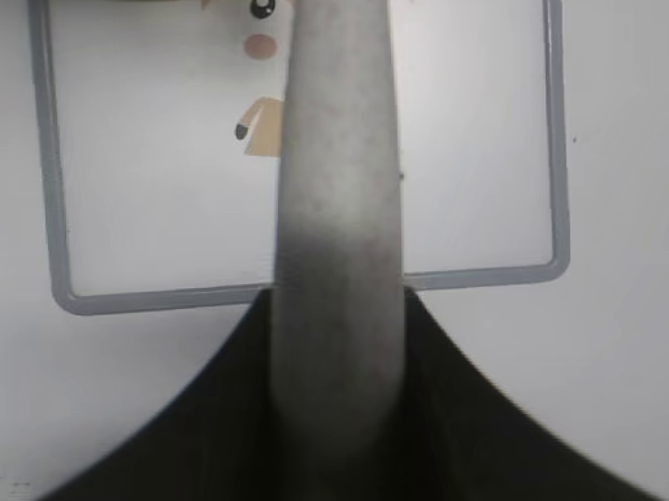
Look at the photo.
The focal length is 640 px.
additional distance the surface at (x=147, y=116) beyond the surface at (x=329, y=204):
19 cm
the surface at (x=499, y=33) range from camera:
27 cm
3D distance between the surface at (x=499, y=33) and the surface at (x=665, y=448):
21 cm
the surface at (x=504, y=182) distance from lens:
28 cm
camera depth of the surface at (x=121, y=95):
26 cm
camera-to-surface at (x=665, y=448) distance:
30 cm
